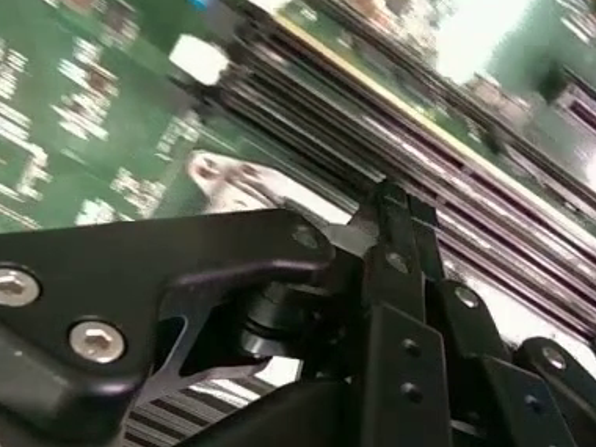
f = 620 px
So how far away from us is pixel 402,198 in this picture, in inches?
Approximately 6.2 inches.
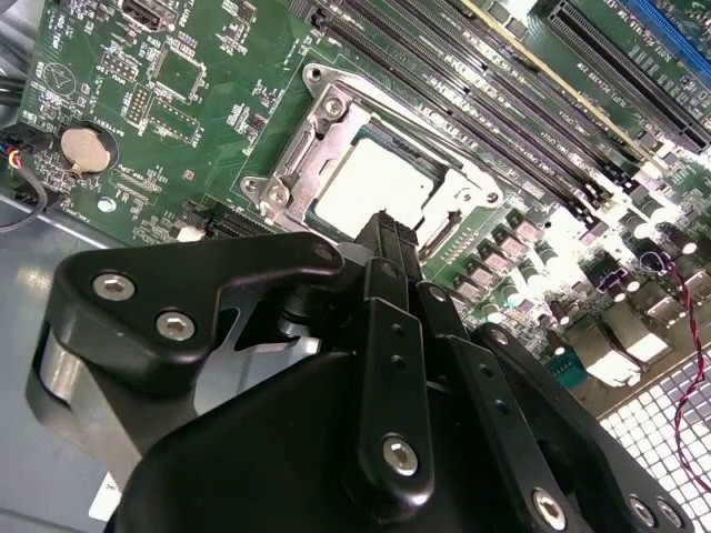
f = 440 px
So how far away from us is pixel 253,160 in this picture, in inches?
Approximately 7.6 inches.
